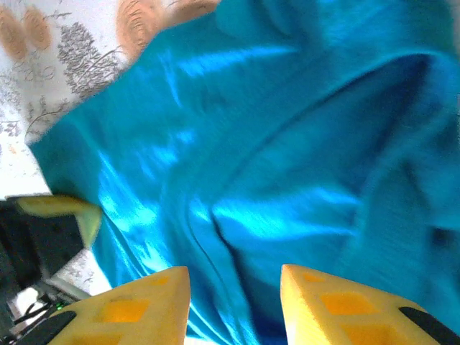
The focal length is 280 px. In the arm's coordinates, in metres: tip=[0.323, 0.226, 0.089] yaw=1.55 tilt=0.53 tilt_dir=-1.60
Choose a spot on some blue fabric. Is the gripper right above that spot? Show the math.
Blue fabric: at (278, 132)
Going straight down, the gripper lands at: (298, 193)
Gap right in the picture ≈ -0.011 m
Gap up in the picture ≈ 0.032 m
Picture right, in the arm's axes = (cos(yaw), sin(yaw)) = (cos(1.55), sin(1.55)) = (0.021, 1.000)
Picture up, in the arm's axes = (-sin(yaw), cos(yaw)) = (-1.000, 0.021)
Move = gap right · picture right + gap up · picture up = -0.011 · (0.021, 1.000) + 0.032 · (-1.000, 0.021) = (-0.032, -0.010) m
New position = tip + move = (0.323, 0.226) + (-0.032, -0.010) = (0.291, 0.216) m
Length of the move = √((-0.032)² + (-0.010)²) = 0.034 m
Lined up (within 0.02 m)? 0.034 ≥ 0.02, so no
